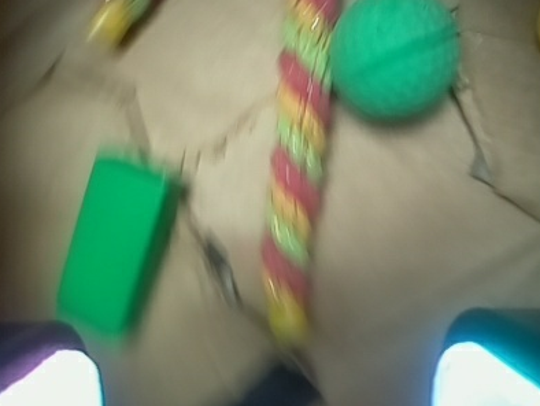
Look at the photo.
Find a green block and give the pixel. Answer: <117, 246>
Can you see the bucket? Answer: No
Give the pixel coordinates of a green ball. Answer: <394, 54>
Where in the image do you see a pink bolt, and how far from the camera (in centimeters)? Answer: No pink bolt in view
